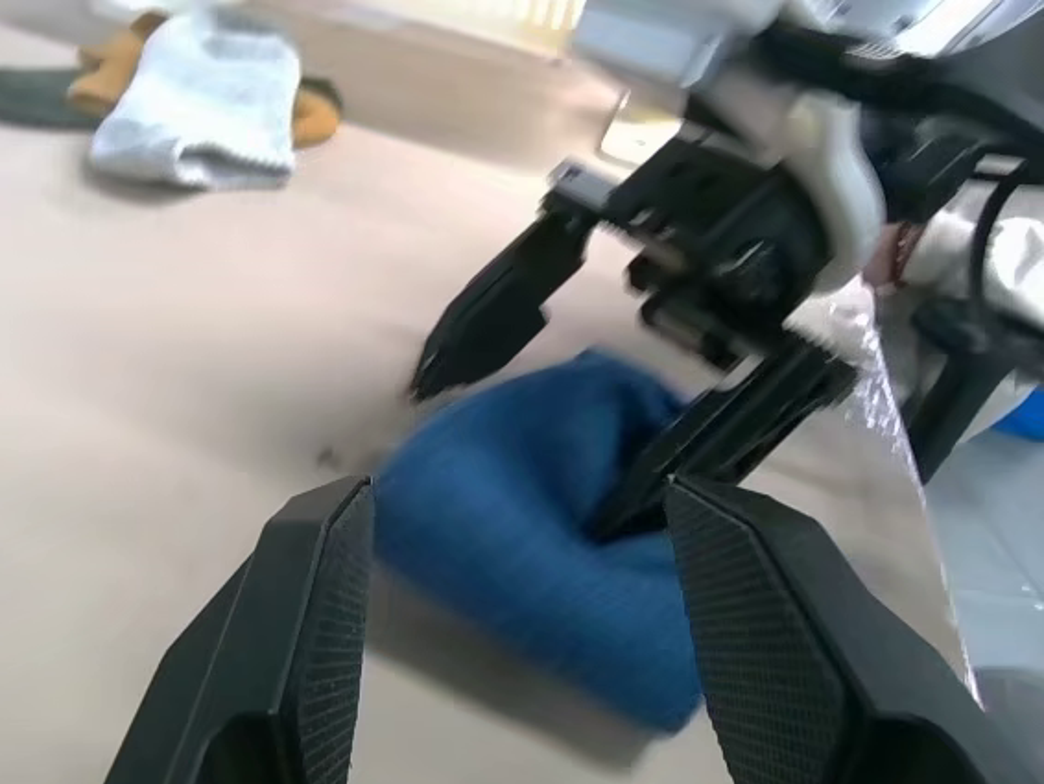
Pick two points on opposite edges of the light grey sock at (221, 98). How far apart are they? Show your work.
Actual span ≈ 7.8 cm
Opposite edges: (124, 92), (291, 103)
Span in pixels = √((291 − 124)² + (103 − 92)²) = 167 px
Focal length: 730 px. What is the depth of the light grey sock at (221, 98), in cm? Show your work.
Depth = focal length × actual span ÷ span in pixels = 730 × 7.8 ÷ 167 = 34.1 cm
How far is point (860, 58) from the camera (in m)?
0.15
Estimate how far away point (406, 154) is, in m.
0.38
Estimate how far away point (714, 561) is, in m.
0.09
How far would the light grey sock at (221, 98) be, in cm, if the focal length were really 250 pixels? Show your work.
Depth = focal length × actual span ÷ span in pixels = 250 × 7.8 ÷ 167 = 11.7 cm
